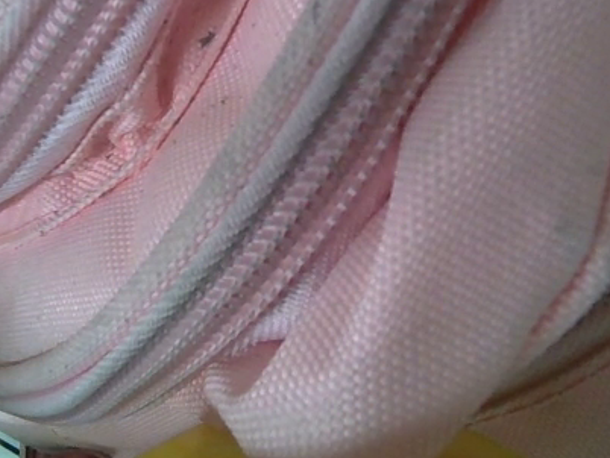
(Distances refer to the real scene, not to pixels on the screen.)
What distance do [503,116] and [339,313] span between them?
1.10 inches

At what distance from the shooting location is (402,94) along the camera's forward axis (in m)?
0.069

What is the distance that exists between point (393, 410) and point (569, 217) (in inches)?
1.13

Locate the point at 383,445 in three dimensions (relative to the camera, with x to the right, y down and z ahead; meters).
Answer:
(0.008, 0.023, 0.065)

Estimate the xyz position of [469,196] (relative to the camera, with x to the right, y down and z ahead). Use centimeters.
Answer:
(1.8, -0.4, 6.5)

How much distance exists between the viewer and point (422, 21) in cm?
6.6

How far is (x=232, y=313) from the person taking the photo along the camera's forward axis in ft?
0.261

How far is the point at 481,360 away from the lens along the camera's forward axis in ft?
0.219

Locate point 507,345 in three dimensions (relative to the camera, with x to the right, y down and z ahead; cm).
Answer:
(2.3, 1.3, 6.7)

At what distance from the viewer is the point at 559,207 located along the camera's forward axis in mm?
66

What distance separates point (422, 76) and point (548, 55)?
0.045 feet

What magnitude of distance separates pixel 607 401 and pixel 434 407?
45mm

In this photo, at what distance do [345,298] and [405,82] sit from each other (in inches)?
1.01

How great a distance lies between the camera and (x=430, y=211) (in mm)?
65

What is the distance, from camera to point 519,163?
0.212 ft

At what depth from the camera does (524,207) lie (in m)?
0.065

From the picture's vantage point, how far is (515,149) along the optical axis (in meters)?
0.064
